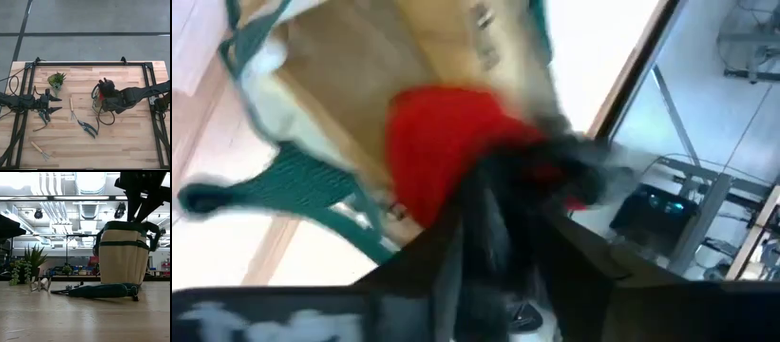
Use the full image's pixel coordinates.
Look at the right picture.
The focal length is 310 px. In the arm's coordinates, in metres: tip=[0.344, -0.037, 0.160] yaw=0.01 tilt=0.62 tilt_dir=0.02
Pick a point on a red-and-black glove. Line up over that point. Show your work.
Red-and-black glove: pixel (443, 142)
Going straight down, the gripper lands at: (504, 220)
Error right in the picture ≈ -0.008 m
Error up in the picture ≈ 0.023 m
Picture right, in the arm's axes = (cos(yaw), sin(yaw)) = (cos(0.01), sin(0.01)) = (1.000, 0.010)
Picture up, in the arm's axes = (-sin(yaw), cos(yaw)) = (-0.010, 1.000)
Move = error right * picture right + error up * picture up = -0.008 * (1.000, 0.010) + 0.023 * (-0.010, 1.000) = (-0.008, 0.023) m
New position = tip + move = (0.344, -0.037) + (-0.008, 0.023) = (0.336, -0.014) m
Distance to move = sqrt((-0.008)^2 + 0.023^2) = 0.024 m
Lined up already (within 0.02 m)? 0.024 >= 0.02, so no
